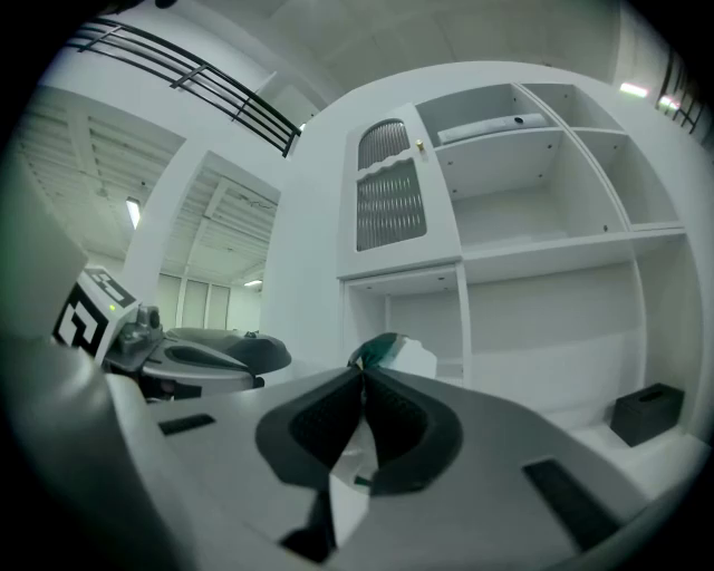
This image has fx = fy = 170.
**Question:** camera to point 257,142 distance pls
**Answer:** approximately 46.4 in

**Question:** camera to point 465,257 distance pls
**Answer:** approximately 11.3 in

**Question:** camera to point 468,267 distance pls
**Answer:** approximately 12.6 in

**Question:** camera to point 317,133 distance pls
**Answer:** approximately 56.2 in

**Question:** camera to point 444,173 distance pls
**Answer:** approximately 16.8 in

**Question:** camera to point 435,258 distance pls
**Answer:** approximately 12.1 in

